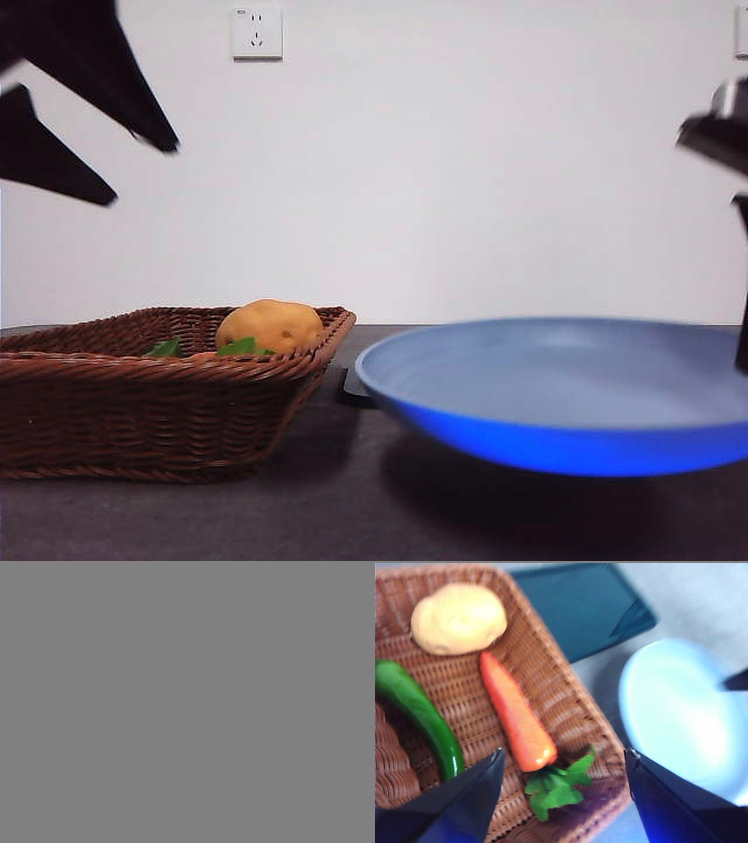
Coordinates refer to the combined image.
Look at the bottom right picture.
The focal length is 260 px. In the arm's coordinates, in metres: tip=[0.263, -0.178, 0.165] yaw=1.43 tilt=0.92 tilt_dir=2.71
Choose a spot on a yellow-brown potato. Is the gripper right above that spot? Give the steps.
Yellow-brown potato: pixel (458, 618)
Spot straight below the gripper: (513, 803)
Gap right in the picture ≈ -0.076 m
Gap up in the picture ≈ 0.149 m
Picture right, in the arm's axes = (cos(yaw), sin(yaw)) = (cos(1.43), sin(1.43)) = (0.140, 0.990)
Picture up, in the arm's axes = (-sin(yaw), cos(yaw)) = (-0.990, 0.140)
Move = gap right · picture right + gap up · picture up = -0.076 · (0.140, 0.990) + 0.149 · (-0.990, 0.140) = (-0.158, -0.054) m
New position = tip + move = (0.263, -0.178) + (-0.158, -0.054) = (0.105, -0.232) m
Distance to move = √((-0.158)² + (-0.054)²) = 0.167 m
Lined up (within 0.02 m)? 0.167 ≥ 0.02, so no
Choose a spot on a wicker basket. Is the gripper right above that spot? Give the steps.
Wicker basket: pixel (567, 703)
Spot straight below the gripper: (513, 803)
Gap right in the picture ≈ 0.039 m
Gap up in the picture ≈ 0.092 m
Picture right, in the arm's axes = (cos(yaw), sin(yaw)) = (cos(1.43), sin(1.43)) = (0.140, 0.990)
Picture up, in the arm's axes = (-sin(yaw), cos(yaw)) = (-0.990, 0.140)
Move = gap right · picture right + gap up · picture up = 0.039 · (0.140, 0.990) + 0.092 · (-0.990, 0.140) = (-0.086, 0.051) m
New position = tip + move = (0.263, -0.178) + (-0.086, 0.051) = (0.177, -0.127) m
Distance to move = √((-0.086)² + 0.051²) = 0.100 m
Lined up (within 0.02 m)? 0.100 ≥ 0.02, so no
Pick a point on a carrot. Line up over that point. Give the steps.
Carrot: pixel (518, 716)
Spot straight below the gripper: (513, 803)
Gap right in the picture ≈ -0.009 m
Gap up in the picture ≈ 0.070 m
Picture right, in the arm's axes = (cos(yaw), sin(yaw)) = (cos(1.43), sin(1.43)) = (0.140, 0.990)
Picture up, in the arm's axes = (-sin(yaw), cos(yaw)) = (-0.990, 0.140)
Move = gap right · picture right + gap up · picture up = -0.009 · (0.140, 0.990) + 0.070 · (-0.990, 0.140) = (-0.071, 0.001) m
New position = tip + move = (0.263, -0.178) + (-0.071, 0.001) = (0.192, -0.177) m
Distance to move = √((-0.071)² + 0.001²) = 0.071 m
Lined up before moving (within 0.02 m)? 0.071 ≥ 0.02, so no
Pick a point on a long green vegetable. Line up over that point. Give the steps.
Long green vegetable: pixel (418, 714)
Spot straight below the gripper: (513, 803)
Gap right in the picture ≈ -0.092 m
Gap up in the picture ≈ 0.062 m
Picture right, in the arm's axes = (cos(yaw), sin(yaw)) = (cos(1.43), sin(1.43)) = (0.140, 0.990)
Picture up, in the arm's axes = (-sin(yaw), cos(yaw)) = (-0.990, 0.140)
Move = gap right · picture right + gap up · picture up = -0.092 · (0.140, 0.990) + 0.062 · (-0.990, 0.140) = (-0.074, -0.082) m
New position = tip + move = (0.263, -0.178) + (-0.074, -0.082) = (0.189, -0.260) m
Distance to move = √((-0.074)² + (-0.082)²) = 0.110 m
Lined up before moving (within 0.02 m)? 0.110 ≥ 0.02, so no
